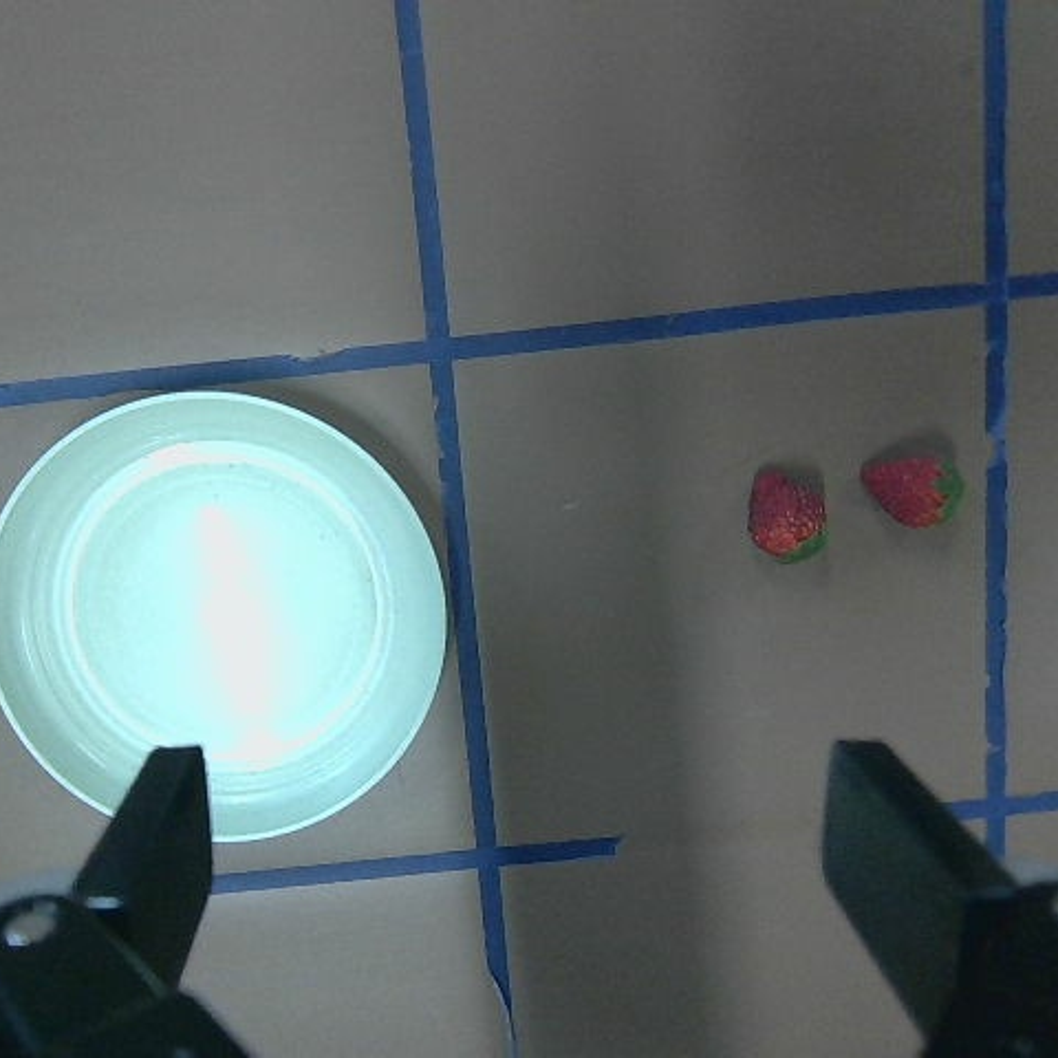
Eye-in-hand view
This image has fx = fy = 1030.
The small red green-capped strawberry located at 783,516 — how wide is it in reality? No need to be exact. 30 millimeters.
